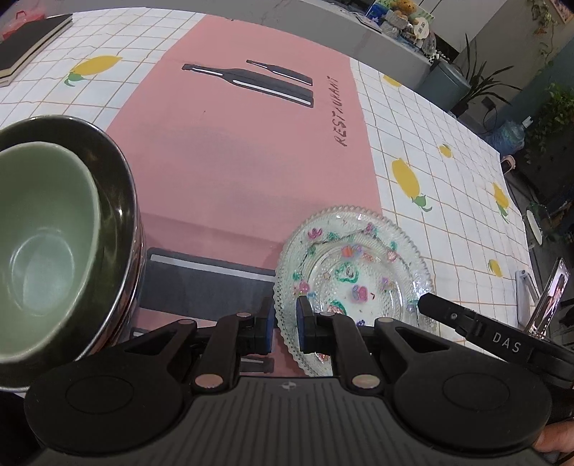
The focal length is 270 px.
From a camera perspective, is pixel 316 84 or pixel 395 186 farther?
pixel 316 84

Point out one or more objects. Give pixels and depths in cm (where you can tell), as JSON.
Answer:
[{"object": "green bowl", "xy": [43, 229]}, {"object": "dark notebook", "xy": [28, 43]}, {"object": "clear glass plate", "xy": [353, 272]}, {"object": "dark steel bowl", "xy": [118, 200], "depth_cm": 9.1}]

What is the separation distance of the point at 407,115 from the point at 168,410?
1.713 ft

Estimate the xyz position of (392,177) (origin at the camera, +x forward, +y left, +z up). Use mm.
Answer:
(314, -132, 78)

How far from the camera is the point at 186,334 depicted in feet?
0.273

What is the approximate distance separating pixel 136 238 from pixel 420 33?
6.270ft

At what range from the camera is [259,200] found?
0.741ft

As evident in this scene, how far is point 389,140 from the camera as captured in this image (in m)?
0.352

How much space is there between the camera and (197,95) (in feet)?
0.838

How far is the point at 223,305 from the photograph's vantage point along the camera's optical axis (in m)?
0.179

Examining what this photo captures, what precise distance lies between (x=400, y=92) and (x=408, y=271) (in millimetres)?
442

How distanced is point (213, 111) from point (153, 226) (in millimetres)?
145

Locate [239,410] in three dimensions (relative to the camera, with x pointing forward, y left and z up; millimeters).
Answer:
(50, 11, -38)

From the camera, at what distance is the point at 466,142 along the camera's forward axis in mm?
513

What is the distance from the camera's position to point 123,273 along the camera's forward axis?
0.266 feet

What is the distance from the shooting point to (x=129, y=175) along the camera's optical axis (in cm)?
9.5

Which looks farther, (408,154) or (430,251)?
(408,154)
